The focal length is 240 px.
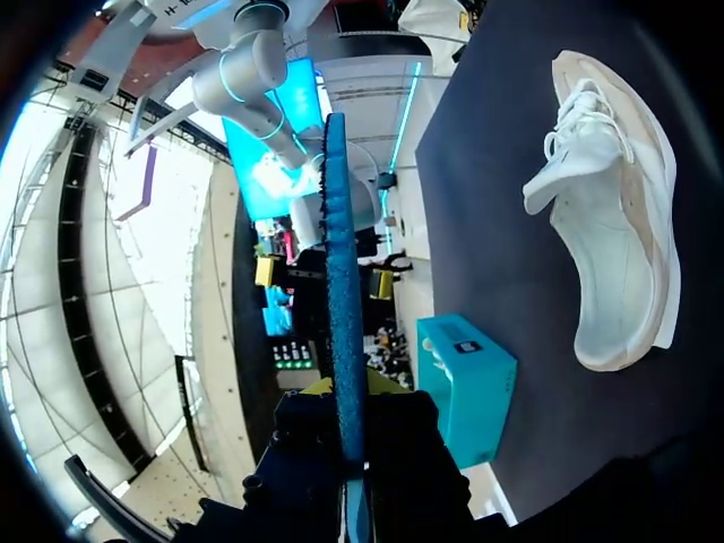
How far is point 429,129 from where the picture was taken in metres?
0.68

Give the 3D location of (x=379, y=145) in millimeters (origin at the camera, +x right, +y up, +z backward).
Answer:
(458, 3003, -4863)

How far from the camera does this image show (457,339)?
0.51 m

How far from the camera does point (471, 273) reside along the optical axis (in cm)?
57.6

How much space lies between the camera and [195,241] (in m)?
4.63

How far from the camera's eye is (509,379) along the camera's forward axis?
36.3 cm

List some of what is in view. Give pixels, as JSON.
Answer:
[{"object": "insole", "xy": [341, 284]}, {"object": "shoe", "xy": [617, 226]}]

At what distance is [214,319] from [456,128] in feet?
19.48

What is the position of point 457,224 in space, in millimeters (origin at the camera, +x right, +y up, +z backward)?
(276, 148, -622)

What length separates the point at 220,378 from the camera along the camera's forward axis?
15.629 ft

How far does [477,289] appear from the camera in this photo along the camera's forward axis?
1.774 ft

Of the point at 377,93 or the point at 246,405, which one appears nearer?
the point at 377,93

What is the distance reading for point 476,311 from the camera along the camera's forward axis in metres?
0.56

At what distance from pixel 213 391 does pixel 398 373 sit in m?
5.21

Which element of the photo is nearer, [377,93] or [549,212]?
[549,212]

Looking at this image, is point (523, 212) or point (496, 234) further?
point (496, 234)

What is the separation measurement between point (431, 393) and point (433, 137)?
33.97 inches

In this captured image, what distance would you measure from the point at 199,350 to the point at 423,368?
5.91 metres
